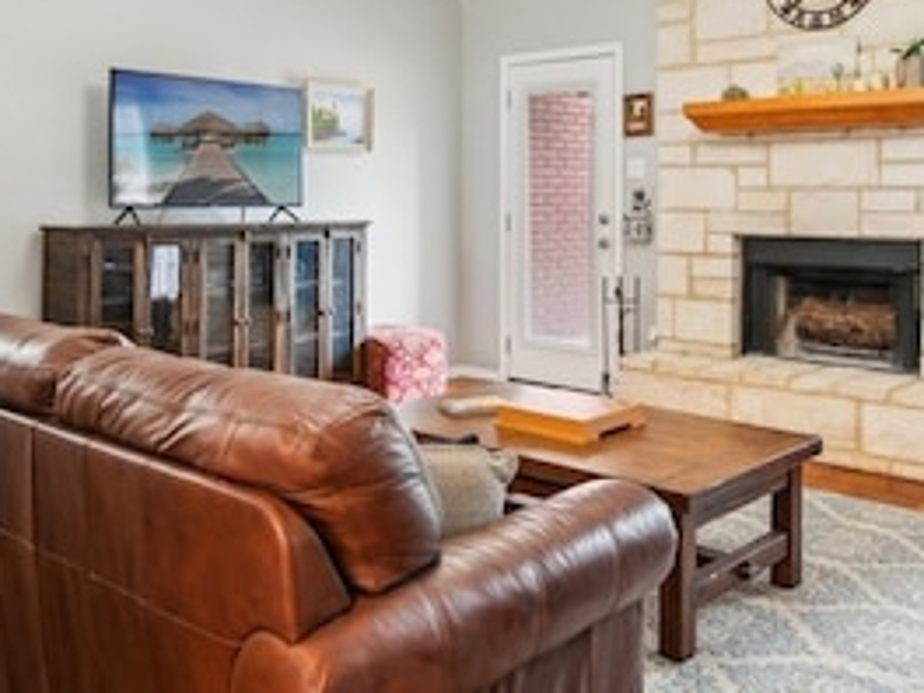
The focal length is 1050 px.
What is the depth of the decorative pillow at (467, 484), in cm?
202.0
